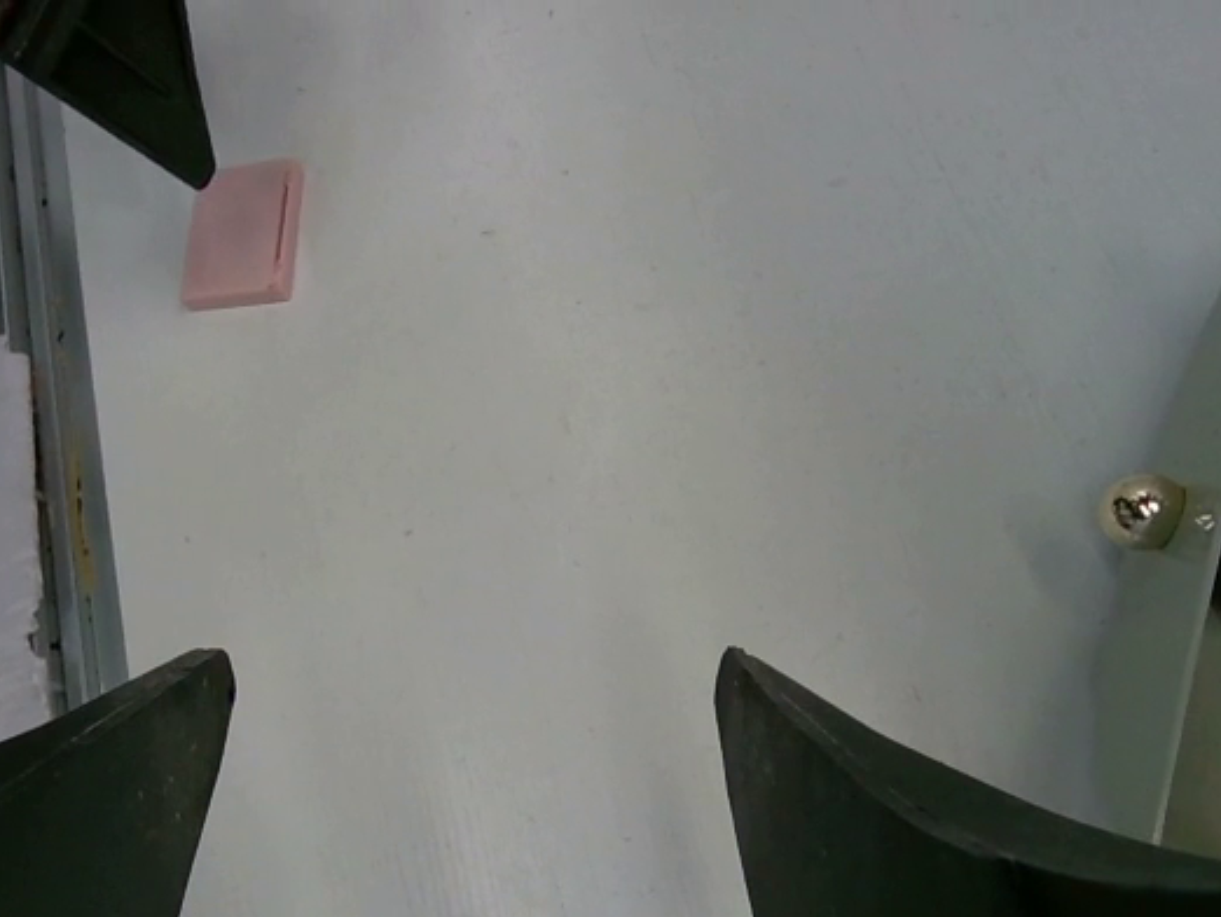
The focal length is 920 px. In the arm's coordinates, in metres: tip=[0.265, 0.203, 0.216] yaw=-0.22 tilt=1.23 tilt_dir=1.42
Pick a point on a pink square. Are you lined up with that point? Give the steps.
Pink square: pixel (242, 239)
Going straight down, the gripper lands at: (596, 796)
Offset right in the picture ~ -0.161 m
Offset up in the picture ~ 0.258 m
Picture right, in the arm's axes = (cos(yaw), sin(yaw)) = (cos(-0.22), sin(-0.22)) = (0.976, -0.218)
Picture up, in the arm's axes = (-sin(yaw), cos(yaw)) = (0.218, 0.976)
Move = offset right * picture right + offset up * picture up = -0.161 * (0.976, -0.218) + 0.258 * (0.218, 0.976) = (-0.101, 0.287) m
Target = tip + move = (0.265, 0.203) + (-0.101, 0.287) = (0.164, 0.490) m
Length of the move = sqrt((-0.101)**2 + 0.287**2) = 0.304 m
Lined up (within 0.02 m)? 0.304 >= 0.02, so no
